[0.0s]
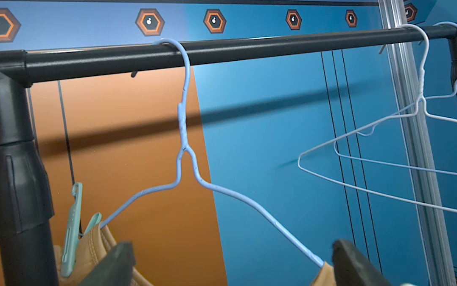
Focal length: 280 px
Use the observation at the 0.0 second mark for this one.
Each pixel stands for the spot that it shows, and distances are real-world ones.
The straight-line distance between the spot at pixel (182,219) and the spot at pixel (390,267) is 57cm.
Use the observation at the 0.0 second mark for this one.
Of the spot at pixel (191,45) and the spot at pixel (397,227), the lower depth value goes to the spot at pixel (191,45).
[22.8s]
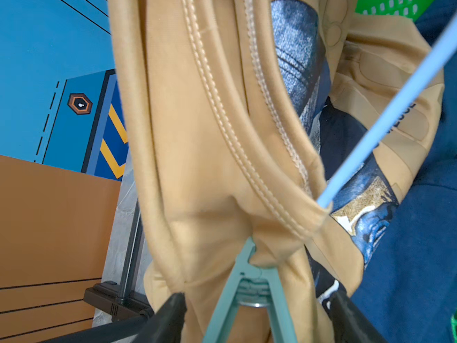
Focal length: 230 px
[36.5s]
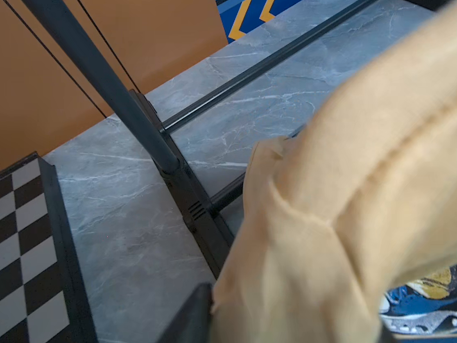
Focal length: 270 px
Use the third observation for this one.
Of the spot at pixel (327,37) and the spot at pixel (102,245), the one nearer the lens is the spot at pixel (102,245).
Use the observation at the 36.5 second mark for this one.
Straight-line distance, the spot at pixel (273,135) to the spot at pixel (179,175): 14cm.
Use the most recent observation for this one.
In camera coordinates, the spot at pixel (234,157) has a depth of 40cm.
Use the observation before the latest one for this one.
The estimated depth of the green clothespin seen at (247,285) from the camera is 9cm.
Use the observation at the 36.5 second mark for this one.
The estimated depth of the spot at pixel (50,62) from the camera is 45cm.
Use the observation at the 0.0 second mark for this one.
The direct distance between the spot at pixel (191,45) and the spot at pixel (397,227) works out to 76cm.
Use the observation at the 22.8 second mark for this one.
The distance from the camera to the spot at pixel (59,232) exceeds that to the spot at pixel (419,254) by 38cm.
